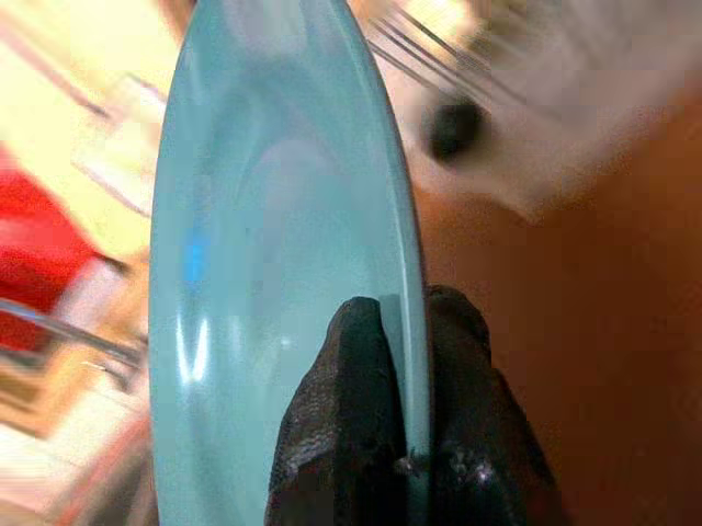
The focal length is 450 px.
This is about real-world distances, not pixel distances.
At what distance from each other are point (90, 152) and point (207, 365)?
16.26 inches

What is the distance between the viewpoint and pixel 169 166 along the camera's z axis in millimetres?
206

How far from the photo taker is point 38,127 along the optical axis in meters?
0.527

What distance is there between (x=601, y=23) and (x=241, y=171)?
24.2 centimetres

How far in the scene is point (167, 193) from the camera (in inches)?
8.29

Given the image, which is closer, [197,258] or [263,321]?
[263,321]

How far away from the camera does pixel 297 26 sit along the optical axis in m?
0.102

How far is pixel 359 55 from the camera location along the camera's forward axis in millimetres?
73

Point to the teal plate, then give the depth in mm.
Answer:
[275,253], 161 mm

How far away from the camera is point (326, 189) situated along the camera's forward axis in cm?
12.6

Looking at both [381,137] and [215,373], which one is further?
[215,373]

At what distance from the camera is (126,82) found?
1.566 ft

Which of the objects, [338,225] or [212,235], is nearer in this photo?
[338,225]

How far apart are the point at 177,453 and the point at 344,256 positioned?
0.488ft

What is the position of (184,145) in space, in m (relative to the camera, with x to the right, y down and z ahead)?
(-0.073, -0.050, 0.196)

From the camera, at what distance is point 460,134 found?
0.950 ft

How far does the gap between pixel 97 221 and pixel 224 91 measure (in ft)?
1.689

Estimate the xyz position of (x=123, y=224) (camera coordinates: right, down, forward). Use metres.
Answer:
(-0.303, -0.045, 0.593)
